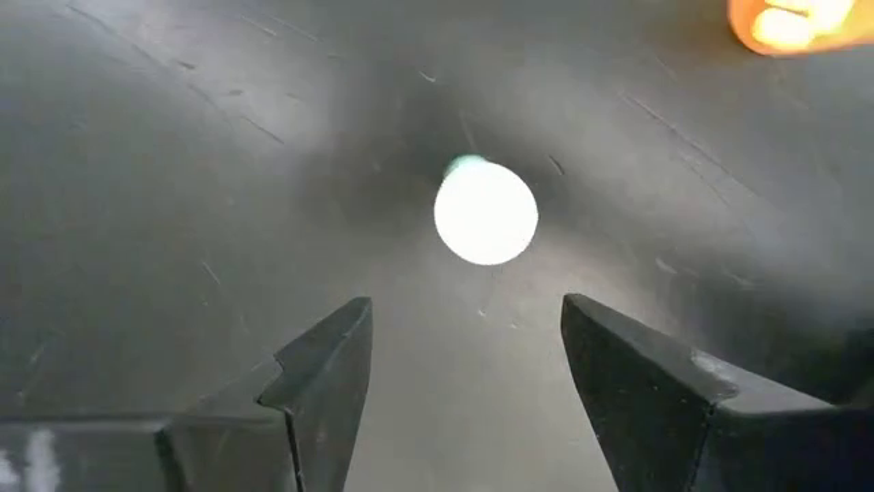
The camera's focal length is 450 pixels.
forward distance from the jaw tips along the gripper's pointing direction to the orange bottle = 7.6 cm
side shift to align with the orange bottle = Right: 11.2 cm
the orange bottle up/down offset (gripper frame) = Up: 7.2 cm
